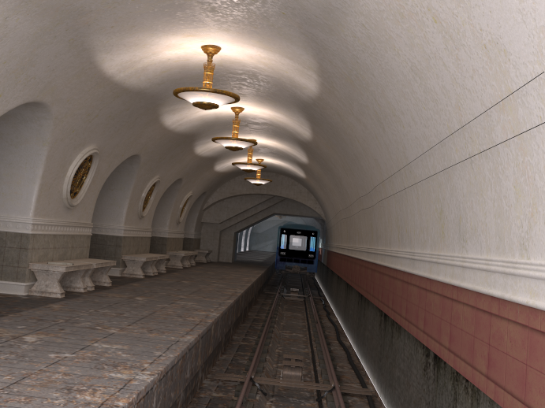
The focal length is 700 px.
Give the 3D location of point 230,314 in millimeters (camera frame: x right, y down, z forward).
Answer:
(-768, 2019, 12851)

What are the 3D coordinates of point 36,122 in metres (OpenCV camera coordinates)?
(-3.58, -1.24, 10.39)

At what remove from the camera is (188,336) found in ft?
27.1

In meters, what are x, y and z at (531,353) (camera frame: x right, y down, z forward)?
(1.47, 0.84, 4.09)

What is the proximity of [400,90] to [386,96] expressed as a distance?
2.21ft

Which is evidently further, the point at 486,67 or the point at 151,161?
the point at 151,161

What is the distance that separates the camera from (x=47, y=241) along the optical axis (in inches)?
465

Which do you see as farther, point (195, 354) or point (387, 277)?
point (387, 277)

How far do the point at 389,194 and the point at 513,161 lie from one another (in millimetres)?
5558

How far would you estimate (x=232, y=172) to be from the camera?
27.7 m

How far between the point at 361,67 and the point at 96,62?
4101 mm

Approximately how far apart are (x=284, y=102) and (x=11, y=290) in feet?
19.5

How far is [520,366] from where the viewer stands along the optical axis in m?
4.26

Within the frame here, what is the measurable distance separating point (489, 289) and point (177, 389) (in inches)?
139

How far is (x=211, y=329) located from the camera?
389 inches

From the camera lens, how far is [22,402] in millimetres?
4645

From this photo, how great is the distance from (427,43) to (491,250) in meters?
1.62

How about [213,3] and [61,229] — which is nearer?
[213,3]

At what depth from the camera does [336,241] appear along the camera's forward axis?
937 inches

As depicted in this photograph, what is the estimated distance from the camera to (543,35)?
348cm

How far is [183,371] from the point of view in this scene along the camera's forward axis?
7457 mm

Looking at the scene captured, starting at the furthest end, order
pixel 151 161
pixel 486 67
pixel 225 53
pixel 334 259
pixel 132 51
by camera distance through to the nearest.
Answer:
pixel 334 259 > pixel 151 161 > pixel 225 53 > pixel 132 51 > pixel 486 67

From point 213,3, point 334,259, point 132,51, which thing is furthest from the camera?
point 334,259
